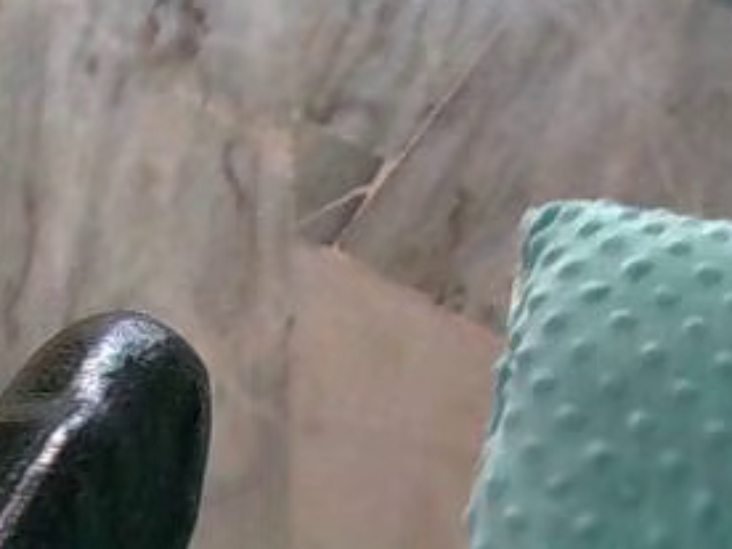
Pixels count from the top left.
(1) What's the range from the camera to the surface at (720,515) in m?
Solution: 0.386
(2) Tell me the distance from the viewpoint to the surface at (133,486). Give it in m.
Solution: 0.086
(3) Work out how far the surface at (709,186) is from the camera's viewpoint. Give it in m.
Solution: 0.890
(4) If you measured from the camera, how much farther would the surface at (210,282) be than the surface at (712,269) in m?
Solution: 0.511
